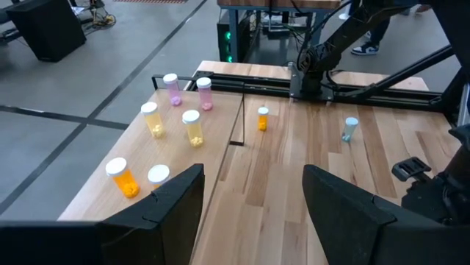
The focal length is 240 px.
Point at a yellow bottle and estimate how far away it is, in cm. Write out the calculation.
Position in the image: (149, 109)
Endpoints: (147, 102), (157, 138)
Size in the image = √((157 − 147)² + (138 − 102)²) = 37 px
Real size ≈ 6.4 cm
Distance from the camera = focal length × real size / size in the image = 240 × 6.4 / 37 = 41.5 cm
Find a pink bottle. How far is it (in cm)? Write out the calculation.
Position in the image: (203, 82)
Endpoints: (202, 77), (209, 109)
Size in the image = √((209 − 202)² + (109 − 77)²) = 33 px
Real size ≈ 6.4 cm
Distance from the camera = focal length × real size / size in the image = 240 × 6.4 / 33 = 46.5 cm
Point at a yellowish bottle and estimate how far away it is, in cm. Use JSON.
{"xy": [118, 171], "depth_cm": 29.8}
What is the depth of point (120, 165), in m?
0.303
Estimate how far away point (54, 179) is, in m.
1.551
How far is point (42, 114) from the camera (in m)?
2.040
